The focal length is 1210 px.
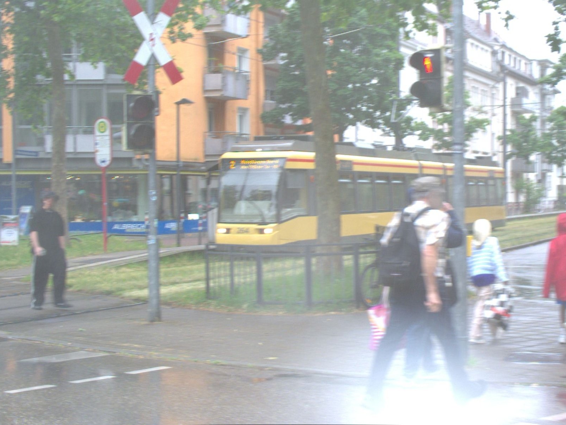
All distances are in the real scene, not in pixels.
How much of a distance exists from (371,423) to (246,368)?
334cm

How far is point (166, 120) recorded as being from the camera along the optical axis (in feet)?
158

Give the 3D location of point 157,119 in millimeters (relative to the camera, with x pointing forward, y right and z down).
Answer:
(46424, -4793, -3519)

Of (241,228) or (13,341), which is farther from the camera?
(241,228)

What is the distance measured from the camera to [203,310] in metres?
18.4

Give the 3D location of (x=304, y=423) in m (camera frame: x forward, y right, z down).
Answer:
(8.62, 0.15, 1.48)

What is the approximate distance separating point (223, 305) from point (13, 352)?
554cm

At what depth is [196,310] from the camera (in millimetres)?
18722

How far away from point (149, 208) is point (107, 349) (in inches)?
1361

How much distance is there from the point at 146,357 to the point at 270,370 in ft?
5.72

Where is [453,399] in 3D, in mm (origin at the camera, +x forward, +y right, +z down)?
(9196, 1292, 1406)

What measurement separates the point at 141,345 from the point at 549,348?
464 cm

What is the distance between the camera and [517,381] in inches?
422

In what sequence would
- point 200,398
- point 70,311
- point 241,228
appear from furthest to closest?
point 241,228
point 70,311
point 200,398

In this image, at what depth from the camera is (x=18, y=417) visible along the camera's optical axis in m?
9.24

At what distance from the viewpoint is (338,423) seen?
8.56 meters

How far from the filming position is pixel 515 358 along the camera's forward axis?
40.2 ft

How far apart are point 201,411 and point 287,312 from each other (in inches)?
319

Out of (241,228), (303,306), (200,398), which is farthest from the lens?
(241,228)

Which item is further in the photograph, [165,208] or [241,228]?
[165,208]

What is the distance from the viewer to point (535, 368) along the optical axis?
37.8 feet

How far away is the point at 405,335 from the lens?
8783 millimetres

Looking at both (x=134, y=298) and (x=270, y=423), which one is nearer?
(x=270, y=423)
